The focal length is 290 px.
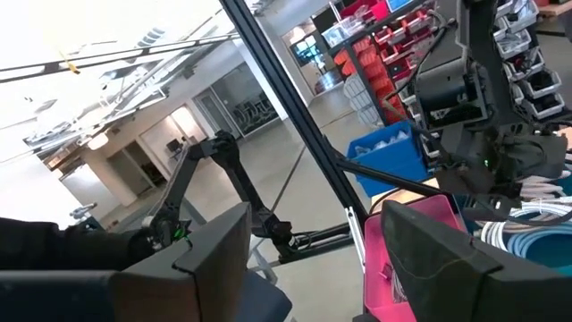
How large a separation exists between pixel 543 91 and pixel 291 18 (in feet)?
13.24

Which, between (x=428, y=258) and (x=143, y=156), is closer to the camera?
(x=428, y=258)

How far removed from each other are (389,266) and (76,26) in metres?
3.96

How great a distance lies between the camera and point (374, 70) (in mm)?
2393

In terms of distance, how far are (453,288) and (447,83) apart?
0.35 metres

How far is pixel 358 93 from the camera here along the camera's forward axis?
2.67 meters

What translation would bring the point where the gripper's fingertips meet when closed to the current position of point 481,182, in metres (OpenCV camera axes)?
(0.227, 0.005, 0.241)

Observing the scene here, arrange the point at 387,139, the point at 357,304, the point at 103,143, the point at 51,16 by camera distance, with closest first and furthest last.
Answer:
the point at 357,304 → the point at 387,139 → the point at 51,16 → the point at 103,143

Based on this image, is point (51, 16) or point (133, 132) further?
point (133, 132)

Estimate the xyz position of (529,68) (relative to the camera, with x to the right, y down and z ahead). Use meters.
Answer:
(1.494, -0.579, 1.757)

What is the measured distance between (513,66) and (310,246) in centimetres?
192.6

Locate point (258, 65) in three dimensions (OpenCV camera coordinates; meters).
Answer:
(-0.059, -0.201, 0.599)

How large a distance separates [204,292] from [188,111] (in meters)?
5.54

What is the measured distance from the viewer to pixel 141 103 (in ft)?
16.48

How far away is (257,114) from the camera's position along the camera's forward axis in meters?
5.45

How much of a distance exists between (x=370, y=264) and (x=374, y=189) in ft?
6.13

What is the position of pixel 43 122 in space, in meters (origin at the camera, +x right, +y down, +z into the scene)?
(-3.792, -0.615, 4.435)

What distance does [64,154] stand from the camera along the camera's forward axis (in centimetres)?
475.5

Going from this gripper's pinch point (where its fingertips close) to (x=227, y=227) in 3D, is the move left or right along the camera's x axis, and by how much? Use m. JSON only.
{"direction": "left", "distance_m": 0.027}

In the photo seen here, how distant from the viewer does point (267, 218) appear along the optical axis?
2.629ft

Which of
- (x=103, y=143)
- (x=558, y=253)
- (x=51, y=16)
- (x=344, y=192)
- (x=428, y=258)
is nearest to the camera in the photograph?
(x=428, y=258)

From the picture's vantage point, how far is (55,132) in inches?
178.84

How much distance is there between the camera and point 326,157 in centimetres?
66.0

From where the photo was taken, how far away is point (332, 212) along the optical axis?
2.58 metres

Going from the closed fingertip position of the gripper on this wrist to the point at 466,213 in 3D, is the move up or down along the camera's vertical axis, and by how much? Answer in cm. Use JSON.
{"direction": "down", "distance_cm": 5.5}

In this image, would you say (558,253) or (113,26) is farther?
(113,26)

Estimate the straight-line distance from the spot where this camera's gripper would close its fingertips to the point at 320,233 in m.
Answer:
0.74
